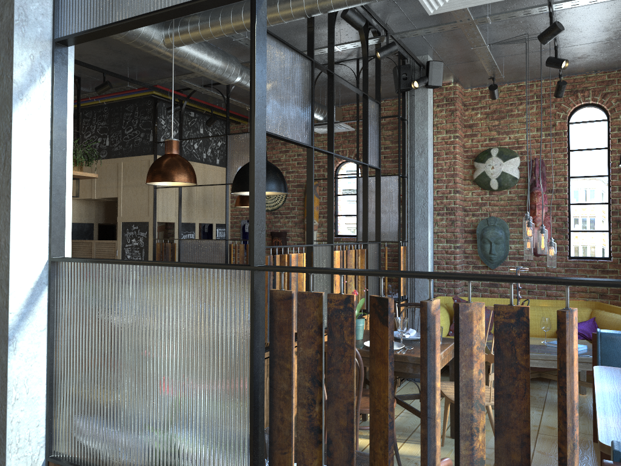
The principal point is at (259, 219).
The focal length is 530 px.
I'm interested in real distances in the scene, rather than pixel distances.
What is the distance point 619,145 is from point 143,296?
6.19 meters

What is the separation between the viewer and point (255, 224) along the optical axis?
1242 millimetres

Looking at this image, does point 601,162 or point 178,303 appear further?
point 601,162

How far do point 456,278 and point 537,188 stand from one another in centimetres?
586

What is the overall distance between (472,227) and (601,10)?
2.90 meters

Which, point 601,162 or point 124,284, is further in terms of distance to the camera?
point 601,162

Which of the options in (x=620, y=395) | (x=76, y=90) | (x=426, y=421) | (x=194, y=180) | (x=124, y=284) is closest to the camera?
(x=426, y=421)

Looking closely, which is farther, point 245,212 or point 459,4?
point 245,212

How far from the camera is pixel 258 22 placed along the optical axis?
126 centimetres

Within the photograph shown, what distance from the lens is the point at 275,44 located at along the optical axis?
321 cm

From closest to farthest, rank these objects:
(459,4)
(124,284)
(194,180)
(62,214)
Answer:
1. (124,284)
2. (62,214)
3. (459,4)
4. (194,180)

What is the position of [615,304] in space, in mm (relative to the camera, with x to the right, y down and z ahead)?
(3877, 925, 5816)

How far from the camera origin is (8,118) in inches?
60.0

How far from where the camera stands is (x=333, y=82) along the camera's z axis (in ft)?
12.9

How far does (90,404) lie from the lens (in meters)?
1.52

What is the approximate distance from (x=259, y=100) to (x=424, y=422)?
30.6 inches

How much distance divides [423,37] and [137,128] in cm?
388

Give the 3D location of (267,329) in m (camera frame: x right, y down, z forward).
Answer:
(0.05, 0.63, 3.07)

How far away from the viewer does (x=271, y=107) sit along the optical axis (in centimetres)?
317

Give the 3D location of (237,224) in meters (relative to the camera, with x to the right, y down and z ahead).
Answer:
(-0.35, 0.09, 8.41)

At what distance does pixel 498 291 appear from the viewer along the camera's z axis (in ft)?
21.1

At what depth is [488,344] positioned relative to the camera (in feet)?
15.8

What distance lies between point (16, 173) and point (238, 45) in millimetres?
4001
